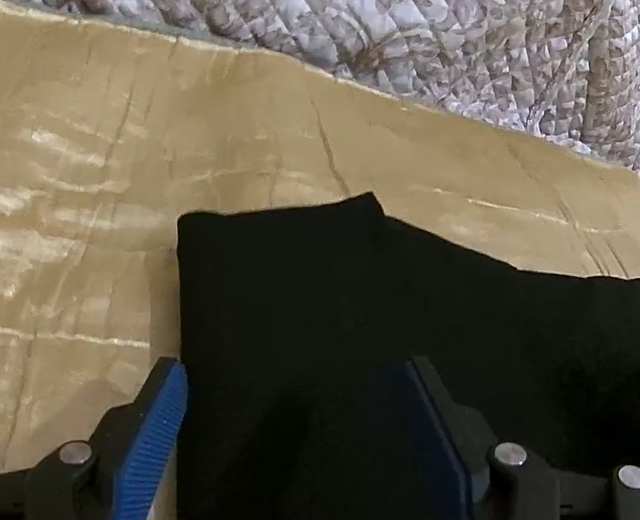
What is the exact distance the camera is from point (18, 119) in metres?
0.211

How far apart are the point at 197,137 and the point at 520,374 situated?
0.793 feet

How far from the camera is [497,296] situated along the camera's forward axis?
0.783ft

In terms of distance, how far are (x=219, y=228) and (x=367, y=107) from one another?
0.846 ft

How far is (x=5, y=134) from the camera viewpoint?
200 millimetres

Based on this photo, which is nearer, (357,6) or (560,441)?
(560,441)

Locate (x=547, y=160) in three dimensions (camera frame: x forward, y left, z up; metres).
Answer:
(0.484, -0.279, 0.118)

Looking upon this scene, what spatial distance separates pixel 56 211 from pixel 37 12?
0.256 m

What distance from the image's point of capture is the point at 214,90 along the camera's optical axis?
327 millimetres

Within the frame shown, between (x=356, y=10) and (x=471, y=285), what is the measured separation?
34.1cm

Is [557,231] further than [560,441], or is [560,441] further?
[557,231]

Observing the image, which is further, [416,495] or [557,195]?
[557,195]

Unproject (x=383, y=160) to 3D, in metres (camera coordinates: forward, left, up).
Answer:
(0.331, -0.049, 0.075)

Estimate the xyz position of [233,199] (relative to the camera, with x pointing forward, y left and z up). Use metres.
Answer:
(0.244, 0.048, 0.033)

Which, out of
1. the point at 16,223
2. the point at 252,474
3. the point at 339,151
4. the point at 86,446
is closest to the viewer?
the point at 86,446

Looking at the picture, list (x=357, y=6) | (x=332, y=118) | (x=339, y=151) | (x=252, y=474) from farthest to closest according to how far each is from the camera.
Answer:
1. (x=357, y=6)
2. (x=332, y=118)
3. (x=339, y=151)
4. (x=252, y=474)

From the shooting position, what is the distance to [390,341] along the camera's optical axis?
0.615 ft

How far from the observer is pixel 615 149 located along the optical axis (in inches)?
26.63

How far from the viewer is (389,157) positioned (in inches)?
13.42

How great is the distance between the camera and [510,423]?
18.1 centimetres

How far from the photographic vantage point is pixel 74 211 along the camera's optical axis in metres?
0.197

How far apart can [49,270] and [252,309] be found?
0.092 m

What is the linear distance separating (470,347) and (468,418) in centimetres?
12.4
